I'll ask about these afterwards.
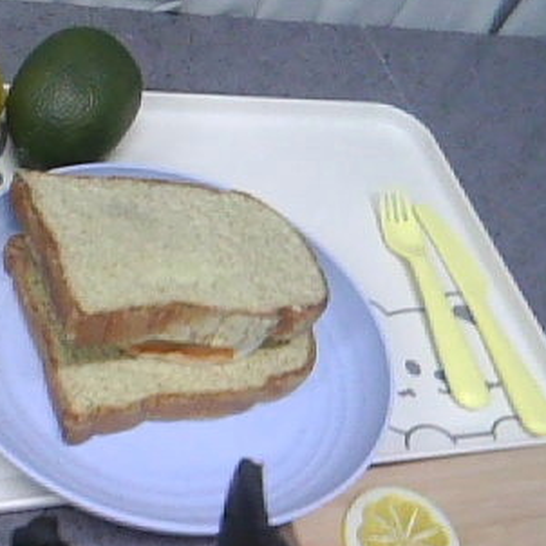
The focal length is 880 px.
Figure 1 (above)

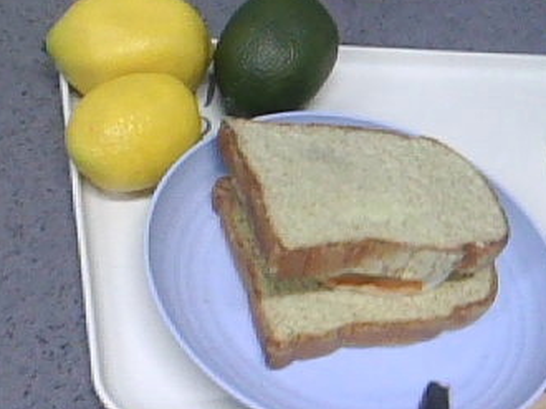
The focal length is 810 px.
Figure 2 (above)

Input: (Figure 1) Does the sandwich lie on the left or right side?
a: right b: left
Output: b
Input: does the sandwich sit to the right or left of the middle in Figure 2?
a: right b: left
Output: a
